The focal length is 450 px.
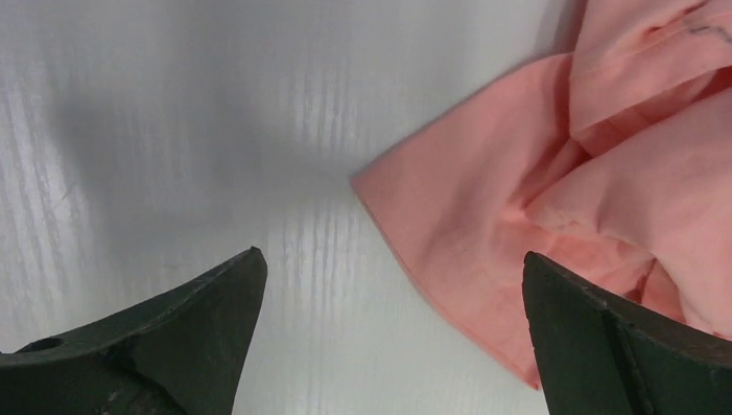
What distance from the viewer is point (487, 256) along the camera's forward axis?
22.2cm

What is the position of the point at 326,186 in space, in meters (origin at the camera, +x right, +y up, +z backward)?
(-0.015, 0.008, -0.180)

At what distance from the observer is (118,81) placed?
0.471ft

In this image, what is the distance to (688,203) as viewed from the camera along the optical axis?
0.165 meters

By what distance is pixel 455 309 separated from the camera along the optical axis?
0.224 meters

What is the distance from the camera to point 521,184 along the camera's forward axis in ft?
0.706

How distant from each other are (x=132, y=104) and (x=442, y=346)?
0.175 m

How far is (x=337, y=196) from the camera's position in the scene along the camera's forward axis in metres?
0.183

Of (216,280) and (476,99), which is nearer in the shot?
(216,280)

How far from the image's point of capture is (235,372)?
126 millimetres

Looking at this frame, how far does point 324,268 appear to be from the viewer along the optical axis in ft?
0.625

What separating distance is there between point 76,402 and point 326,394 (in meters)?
0.157

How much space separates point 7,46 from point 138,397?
0.111 m

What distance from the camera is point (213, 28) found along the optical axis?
150 mm

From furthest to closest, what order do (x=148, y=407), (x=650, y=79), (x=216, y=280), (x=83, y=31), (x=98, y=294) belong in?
(x=650, y=79), (x=98, y=294), (x=83, y=31), (x=216, y=280), (x=148, y=407)

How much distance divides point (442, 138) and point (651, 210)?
0.088 meters

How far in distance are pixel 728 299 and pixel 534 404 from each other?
13.5cm

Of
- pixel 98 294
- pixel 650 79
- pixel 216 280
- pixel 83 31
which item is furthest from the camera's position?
pixel 650 79

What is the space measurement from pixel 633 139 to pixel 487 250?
82mm

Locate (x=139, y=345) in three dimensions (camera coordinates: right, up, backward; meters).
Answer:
(-0.039, -0.024, -0.080)

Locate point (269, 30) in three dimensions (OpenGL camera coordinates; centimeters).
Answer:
(-3.3, 6.0, -15.6)

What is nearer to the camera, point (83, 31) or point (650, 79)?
point (83, 31)

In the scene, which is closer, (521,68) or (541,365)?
(541,365)
